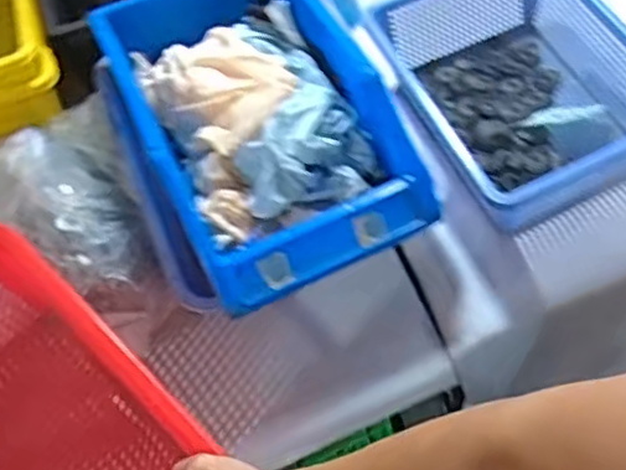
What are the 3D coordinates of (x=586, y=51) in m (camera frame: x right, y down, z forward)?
(0.319, -0.215, 0.783)

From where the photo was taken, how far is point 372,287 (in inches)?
28.34

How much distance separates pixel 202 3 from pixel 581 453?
628 millimetres

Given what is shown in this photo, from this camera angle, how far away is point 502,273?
0.697m

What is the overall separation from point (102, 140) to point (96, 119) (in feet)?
0.082

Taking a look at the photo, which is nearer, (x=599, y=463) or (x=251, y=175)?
(x=599, y=463)

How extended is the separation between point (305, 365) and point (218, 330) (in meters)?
0.091

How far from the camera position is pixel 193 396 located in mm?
695

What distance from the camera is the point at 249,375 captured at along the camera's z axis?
0.699 meters

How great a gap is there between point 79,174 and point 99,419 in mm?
242

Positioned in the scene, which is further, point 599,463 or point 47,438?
point 47,438

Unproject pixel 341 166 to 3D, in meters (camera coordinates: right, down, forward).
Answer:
(0.031, -0.065, 0.689)

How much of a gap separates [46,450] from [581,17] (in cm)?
68.9

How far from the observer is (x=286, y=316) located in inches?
28.15

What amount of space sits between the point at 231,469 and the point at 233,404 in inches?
7.09

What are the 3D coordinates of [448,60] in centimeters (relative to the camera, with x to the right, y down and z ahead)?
(16.7, -21.4, 85.2)

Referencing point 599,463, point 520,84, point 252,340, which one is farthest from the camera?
point 520,84

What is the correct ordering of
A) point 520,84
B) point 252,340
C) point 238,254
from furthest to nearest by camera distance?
point 520,84
point 252,340
point 238,254

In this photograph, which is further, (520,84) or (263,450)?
(520,84)

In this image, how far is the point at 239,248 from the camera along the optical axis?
64.3 cm

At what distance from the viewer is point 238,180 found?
67.3 cm

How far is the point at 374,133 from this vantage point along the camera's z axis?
69.9 centimetres

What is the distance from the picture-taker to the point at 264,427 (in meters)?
0.681
